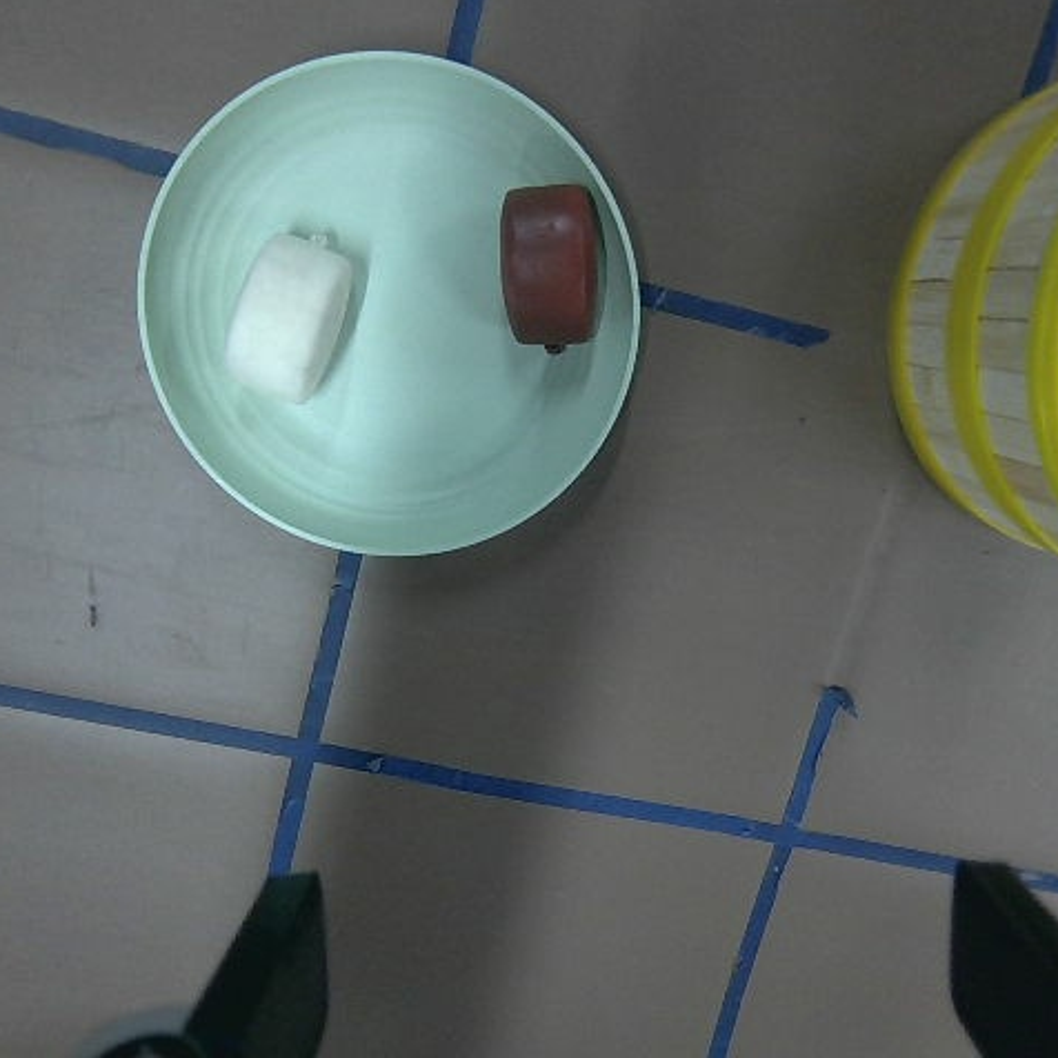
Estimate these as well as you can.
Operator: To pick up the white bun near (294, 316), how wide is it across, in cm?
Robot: 4.1 cm
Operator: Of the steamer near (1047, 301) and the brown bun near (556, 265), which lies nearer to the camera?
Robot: The steamer
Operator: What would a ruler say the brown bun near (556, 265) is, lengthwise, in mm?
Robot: 67 mm
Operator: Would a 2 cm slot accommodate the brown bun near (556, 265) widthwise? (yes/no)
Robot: No
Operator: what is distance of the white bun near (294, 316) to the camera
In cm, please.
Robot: 39.9 cm
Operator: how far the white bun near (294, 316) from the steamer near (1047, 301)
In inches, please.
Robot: 10.7 in
